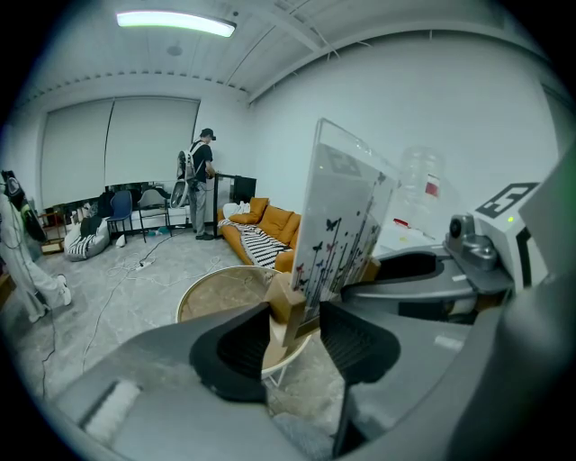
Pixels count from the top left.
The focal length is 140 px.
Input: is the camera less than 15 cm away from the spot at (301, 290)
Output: yes
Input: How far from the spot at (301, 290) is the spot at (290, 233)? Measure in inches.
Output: I get 49.3 in.
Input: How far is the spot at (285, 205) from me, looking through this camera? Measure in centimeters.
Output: It's about 165.5 cm away.
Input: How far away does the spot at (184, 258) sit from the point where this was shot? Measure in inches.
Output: About 54.4 in.
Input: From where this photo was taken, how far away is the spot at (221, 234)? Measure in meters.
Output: The camera is 2.003 m from the spot at (221, 234).
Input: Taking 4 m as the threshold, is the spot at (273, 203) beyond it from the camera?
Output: no
